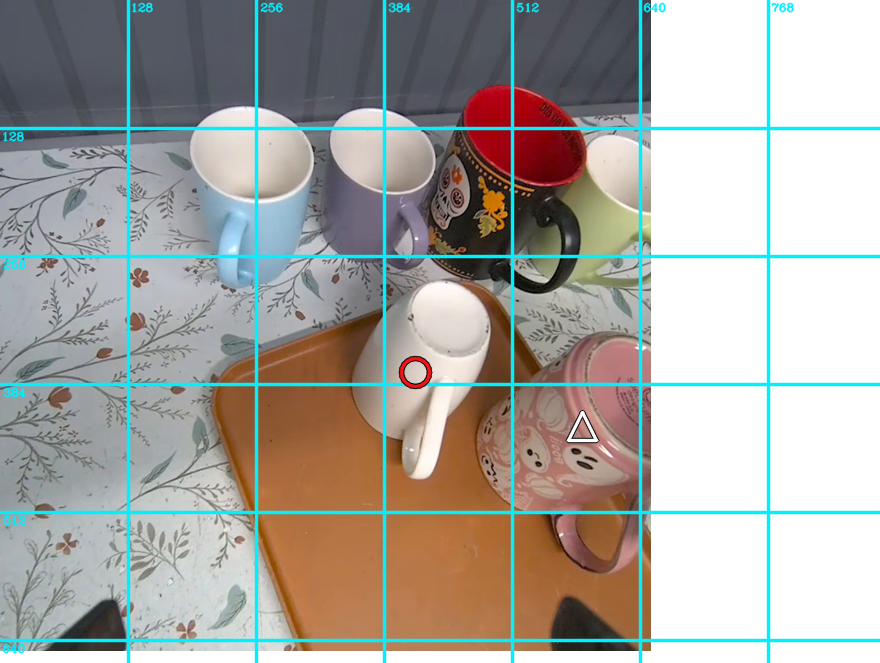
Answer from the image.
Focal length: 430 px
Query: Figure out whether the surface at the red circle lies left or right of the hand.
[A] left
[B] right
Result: B
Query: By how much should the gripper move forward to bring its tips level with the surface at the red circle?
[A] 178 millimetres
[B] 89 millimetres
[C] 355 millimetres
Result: A
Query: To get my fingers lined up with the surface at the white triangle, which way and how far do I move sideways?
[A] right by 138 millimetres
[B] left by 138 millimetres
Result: A
